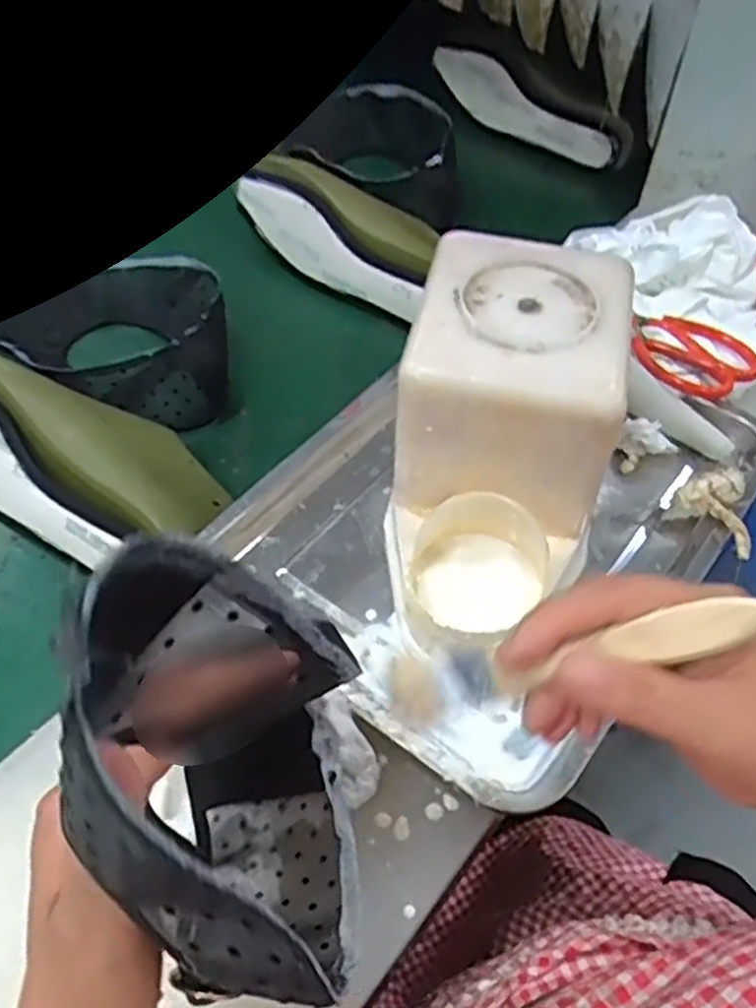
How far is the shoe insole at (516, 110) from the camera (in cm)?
96.2
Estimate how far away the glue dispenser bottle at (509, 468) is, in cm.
48.0
